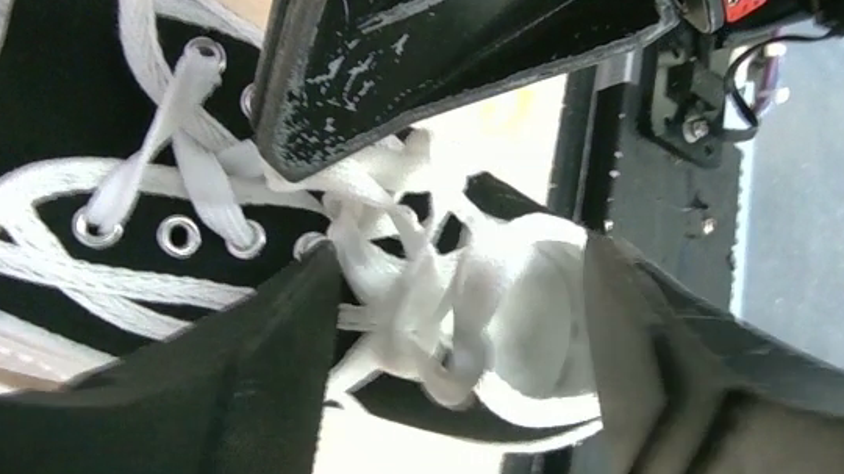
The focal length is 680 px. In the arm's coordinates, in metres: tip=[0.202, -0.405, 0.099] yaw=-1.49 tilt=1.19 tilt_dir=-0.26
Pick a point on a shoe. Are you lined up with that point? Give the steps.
Shoe: at (46, 208)
Where the gripper would land if lowered vertically: (445, 255)
Gap right in the picture ≈ -0.077 m
Gap up in the picture ≈ 0.007 m
Picture right, in the arm's axes = (cos(yaw), sin(yaw)) = (cos(-1.49), sin(-1.49)) = (0.081, -0.997)
Picture up, in the arm's axes = (-sin(yaw), cos(yaw)) = (0.997, 0.081)
Move = gap right × picture right + gap up × picture up = -0.077 × (0.081, -0.997) + 0.007 × (0.997, 0.081) = (0.001, 0.077) m
Target = tip + move = (0.202, -0.405) + (0.001, 0.077) = (0.203, -0.328) m
Length of the move = √(0.001² + 0.077²) = 0.077 m
Lined up (within 0.02 m)? 0.077 ≥ 0.02, so no
